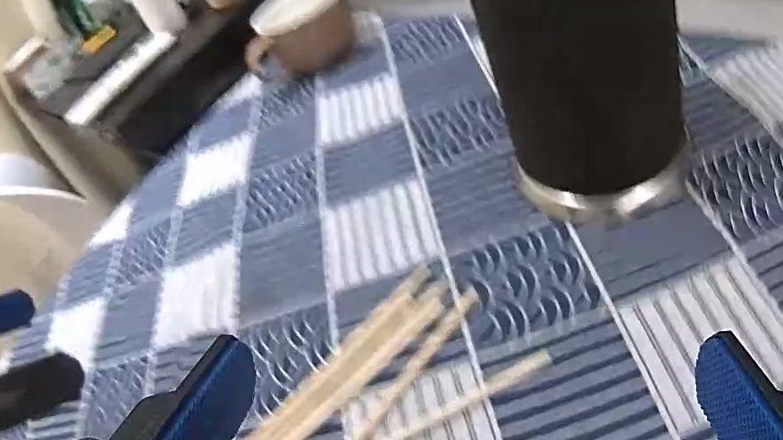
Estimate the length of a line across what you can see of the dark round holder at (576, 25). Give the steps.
True size: about 9.6 cm
Edge pixels: (493, 75), (677, 40)
Size in the image = sqrt((677 - 493)^2 + (75 - 40)^2) = 187 px
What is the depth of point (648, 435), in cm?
21.7
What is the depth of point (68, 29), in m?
0.866
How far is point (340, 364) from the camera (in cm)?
28.8
